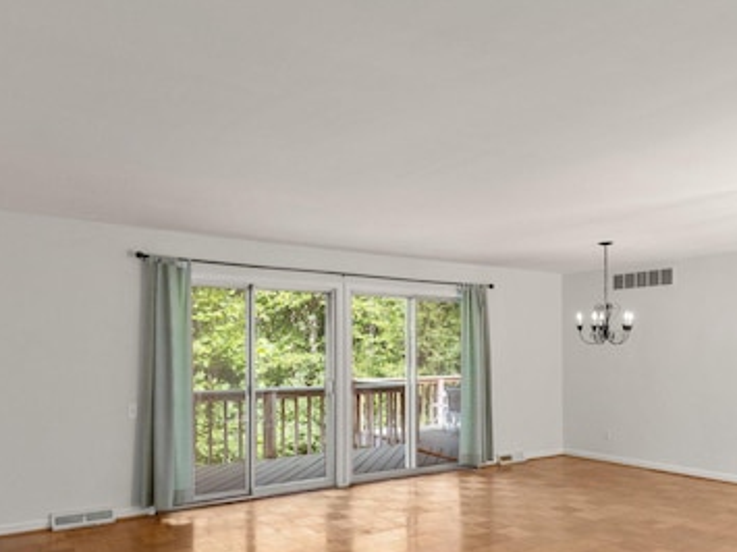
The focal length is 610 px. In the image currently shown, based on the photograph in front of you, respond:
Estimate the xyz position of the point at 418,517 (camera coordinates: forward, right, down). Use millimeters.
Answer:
(5009, 421, 2057)

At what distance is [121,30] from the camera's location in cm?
205

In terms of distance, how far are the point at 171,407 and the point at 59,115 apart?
9.49 ft

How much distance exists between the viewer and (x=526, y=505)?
17.8 feet

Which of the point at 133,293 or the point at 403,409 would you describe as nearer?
the point at 133,293

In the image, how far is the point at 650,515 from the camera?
509 cm

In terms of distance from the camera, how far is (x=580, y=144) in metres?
3.19

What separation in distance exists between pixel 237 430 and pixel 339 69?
4.33 meters

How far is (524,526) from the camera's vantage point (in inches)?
188

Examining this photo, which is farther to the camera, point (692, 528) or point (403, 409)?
point (403, 409)

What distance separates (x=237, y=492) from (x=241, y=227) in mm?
2506

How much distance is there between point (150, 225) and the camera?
16.8ft

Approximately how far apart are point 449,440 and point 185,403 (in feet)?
11.8

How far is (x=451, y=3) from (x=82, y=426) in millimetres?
4337

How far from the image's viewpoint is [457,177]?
3.78m

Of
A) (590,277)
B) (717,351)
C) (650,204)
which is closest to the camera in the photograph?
(650,204)

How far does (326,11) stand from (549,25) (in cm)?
71

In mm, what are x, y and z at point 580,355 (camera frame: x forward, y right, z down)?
(8027, 2781, 1076)

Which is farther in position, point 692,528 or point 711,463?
point 711,463

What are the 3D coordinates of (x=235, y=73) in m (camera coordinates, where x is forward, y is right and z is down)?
(2.38, -0.50, -0.75)

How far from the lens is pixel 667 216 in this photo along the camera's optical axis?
481 centimetres

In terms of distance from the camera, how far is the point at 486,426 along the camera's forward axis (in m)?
7.15

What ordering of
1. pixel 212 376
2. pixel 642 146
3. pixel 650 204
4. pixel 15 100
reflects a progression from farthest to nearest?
pixel 212 376, pixel 650 204, pixel 642 146, pixel 15 100
